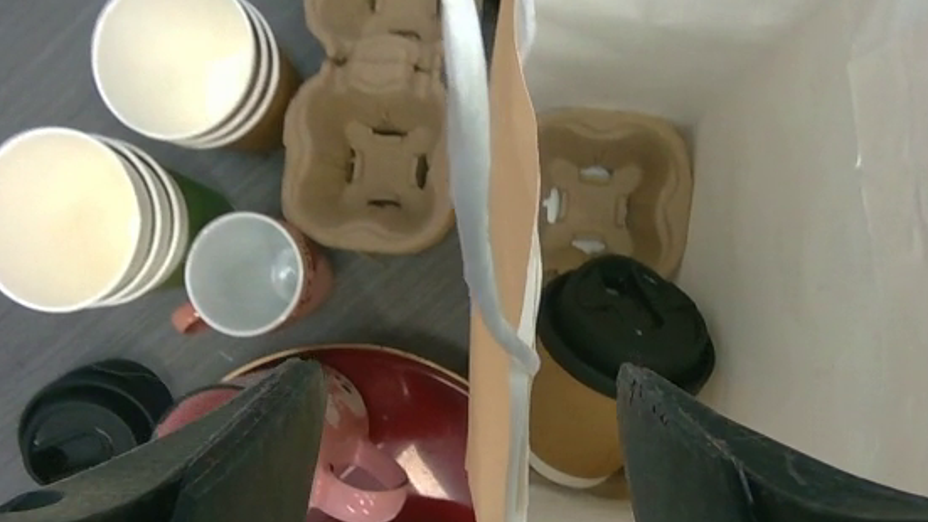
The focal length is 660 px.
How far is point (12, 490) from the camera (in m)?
0.473
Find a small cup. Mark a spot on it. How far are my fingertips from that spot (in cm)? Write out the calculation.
Where the fingertips would meet: pixel (468, 374), depth ~ 14.9 cm
Small cup: pixel (255, 273), depth ~ 41.6 cm
Ahead = object depth - fingertip depth = 41.6 - 14.9 = 26.7 cm
Right of the fingertips ~ -14.0 cm
Down from the fingertips ~ -3.0 cm
Total distance = sqrt(ahead**2 + right**2 + down**2) = sqrt(26.7**2 + (-14.0)**2 + (-3.0)**2) = 30.3 cm
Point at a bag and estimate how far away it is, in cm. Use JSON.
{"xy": [821, 32], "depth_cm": 22.8}
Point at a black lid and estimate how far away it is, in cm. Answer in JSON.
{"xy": [101, 408], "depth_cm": 41.5}
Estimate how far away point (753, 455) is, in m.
0.091
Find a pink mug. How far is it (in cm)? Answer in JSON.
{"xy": [359, 504], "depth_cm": 33.3}
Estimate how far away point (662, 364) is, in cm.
29.6
